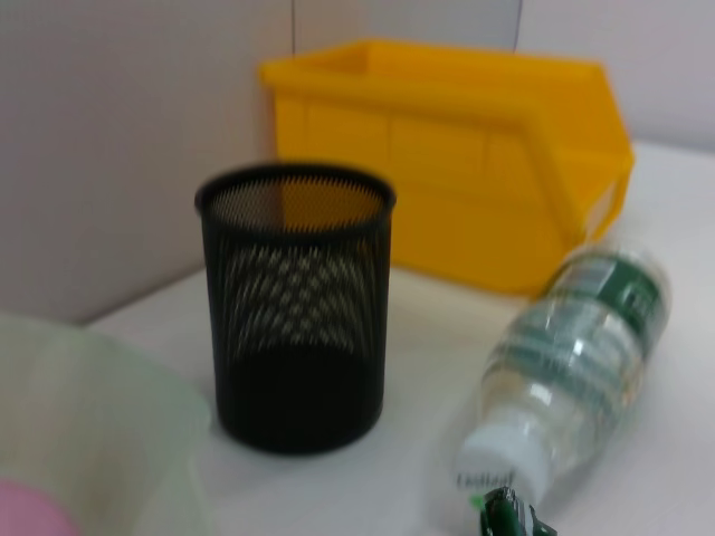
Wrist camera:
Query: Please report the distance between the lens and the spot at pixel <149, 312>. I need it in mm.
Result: around 404 millimetres
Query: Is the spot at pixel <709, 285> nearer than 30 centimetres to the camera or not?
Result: no
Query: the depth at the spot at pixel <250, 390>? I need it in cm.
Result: around 28.8 centimetres
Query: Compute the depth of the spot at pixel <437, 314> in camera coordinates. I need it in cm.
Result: around 40.5 centimetres
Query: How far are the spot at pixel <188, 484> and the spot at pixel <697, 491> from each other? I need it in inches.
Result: around 8.2 inches
